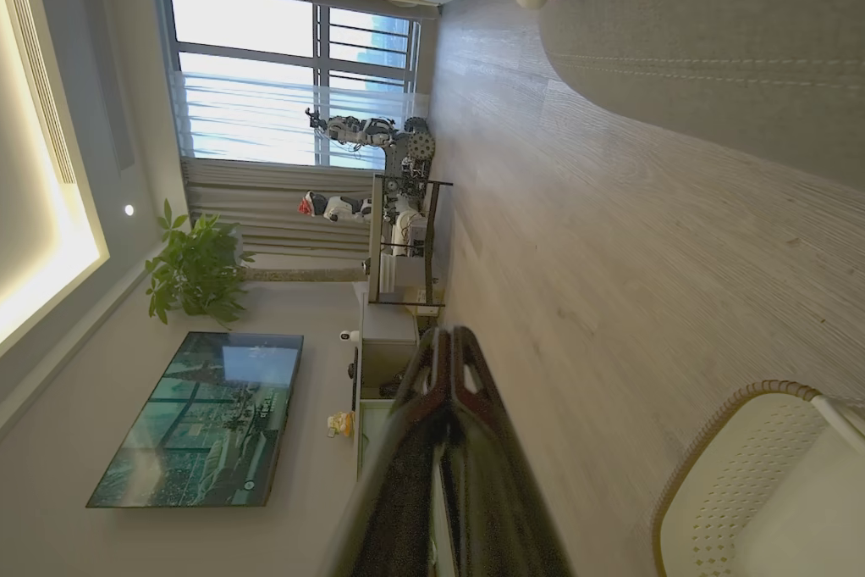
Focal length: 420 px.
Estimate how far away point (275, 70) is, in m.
3.618
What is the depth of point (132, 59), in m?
3.314
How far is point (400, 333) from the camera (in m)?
2.484
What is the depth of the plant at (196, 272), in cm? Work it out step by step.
Real size ~ 80.2 cm
Opposite edges: (191, 314), (204, 215)
Size in pixels = sqrt((204 - 191)**2 + (314 - 215)**2) = 100 px
Distance from the camera = focal length * real size / size in pixels = 420 * 80.2 / 100 = 336.8 cm
